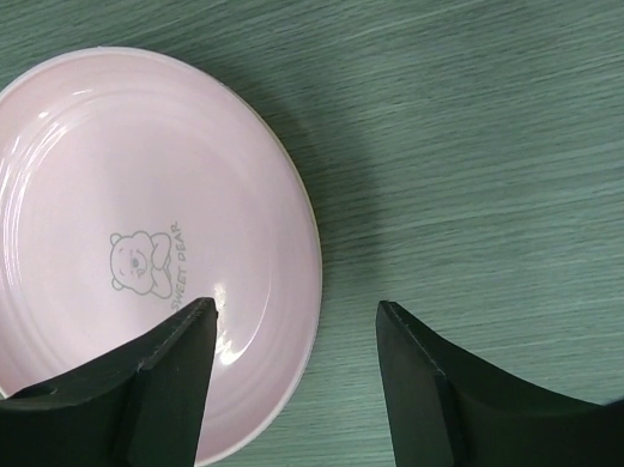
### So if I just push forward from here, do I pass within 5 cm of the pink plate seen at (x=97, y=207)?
no

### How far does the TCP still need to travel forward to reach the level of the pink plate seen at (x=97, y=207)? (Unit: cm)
About 8.6 cm along the axis.

